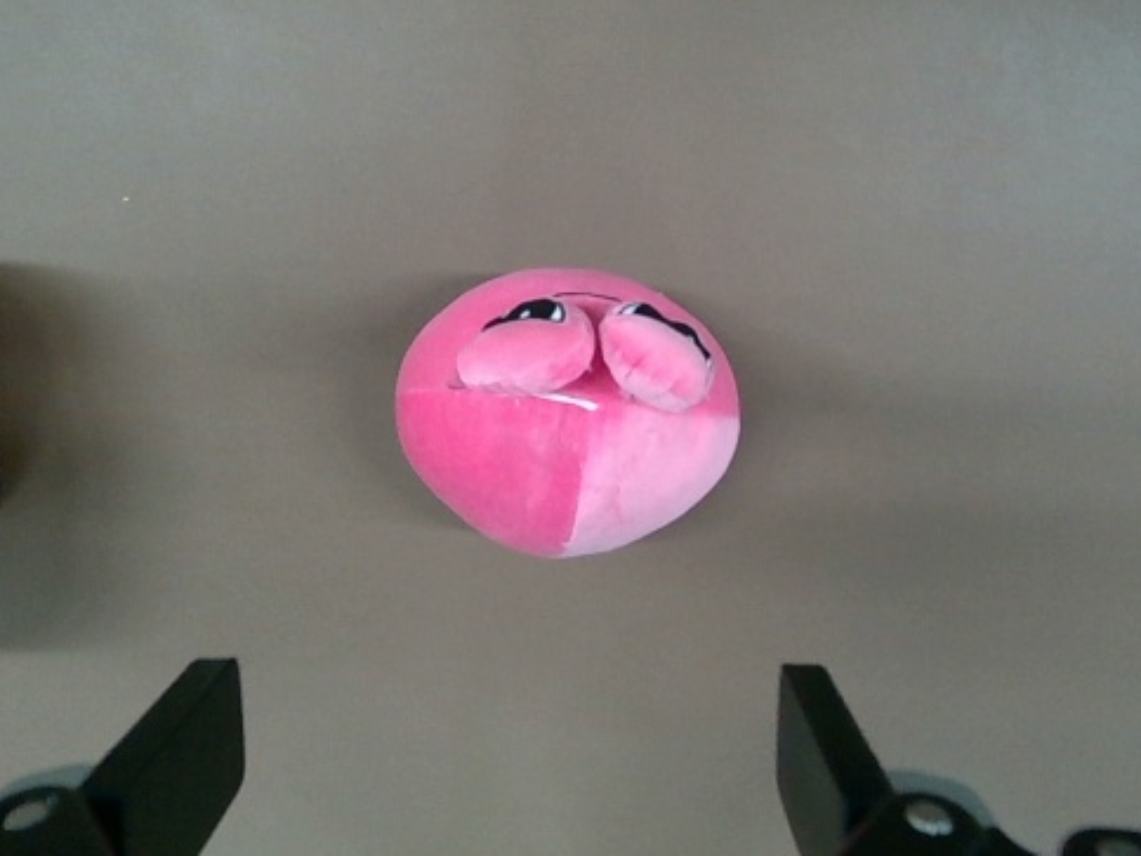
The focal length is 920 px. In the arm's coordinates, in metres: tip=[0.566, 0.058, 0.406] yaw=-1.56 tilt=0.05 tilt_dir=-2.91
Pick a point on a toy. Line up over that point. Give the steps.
Toy: pixel (566, 404)
Spot straight below the gripper: (545, 388)
Gap right in the picture ≈ 0.010 m
Gap up in the picture ≈ -0.008 m
Picture right, in the arm's axes = (cos(yaw), sin(yaw)) = (cos(-1.56), sin(-1.56)) = (0.011, -1.000)
Picture up, in the arm's axes = (-sin(yaw), cos(yaw)) = (1.000, 0.011)
Move = gap right * picture right + gap up * picture up = 0.010 * (0.011, -1.000) + (-0.008) * (1.000, 0.011) = (-0.008, -0.010) m
New position = tip + move = (0.566, 0.058) + (-0.008, -0.010) = (0.558, 0.048) m
Length of the move = sqrt((-0.008)^2 + (-0.010)^2) = 0.013 m
Lined up to begin with (within 0.02 m)? 0.013 < 0.02, so yes
